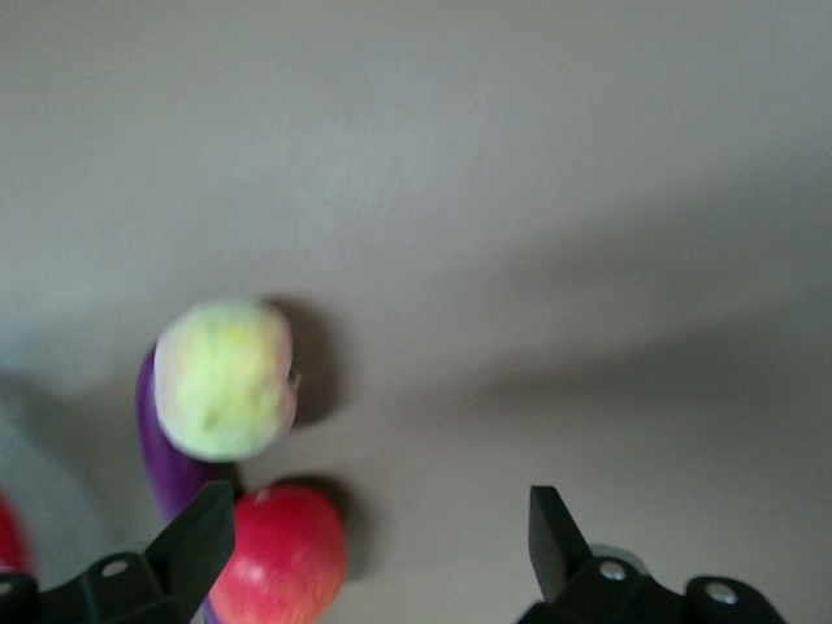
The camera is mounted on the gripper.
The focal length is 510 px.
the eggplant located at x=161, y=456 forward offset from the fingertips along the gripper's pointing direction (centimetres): 11.6
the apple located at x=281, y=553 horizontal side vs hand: left
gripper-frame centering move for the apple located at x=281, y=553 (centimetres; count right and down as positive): (-5.9, 7.2)
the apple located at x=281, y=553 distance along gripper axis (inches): 3.3
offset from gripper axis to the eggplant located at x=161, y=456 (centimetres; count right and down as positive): (-13.3, 3.4)
